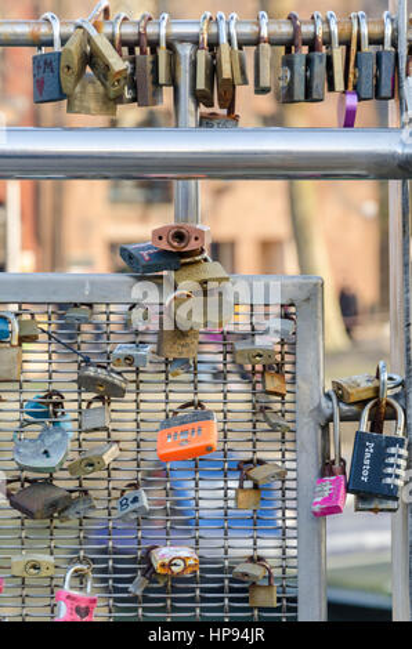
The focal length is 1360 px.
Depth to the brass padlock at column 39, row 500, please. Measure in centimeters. 90.6 centimetres
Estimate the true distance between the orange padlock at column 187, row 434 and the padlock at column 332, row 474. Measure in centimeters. 10.5 centimetres
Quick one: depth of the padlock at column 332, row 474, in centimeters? 91.3 centimetres
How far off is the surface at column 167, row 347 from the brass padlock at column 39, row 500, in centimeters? 13.4 centimetres
